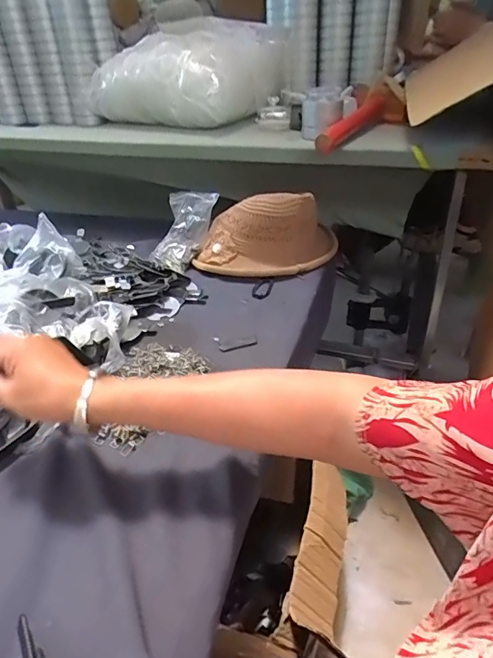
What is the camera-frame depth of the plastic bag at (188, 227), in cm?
80.1
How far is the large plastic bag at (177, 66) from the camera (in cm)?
85.4
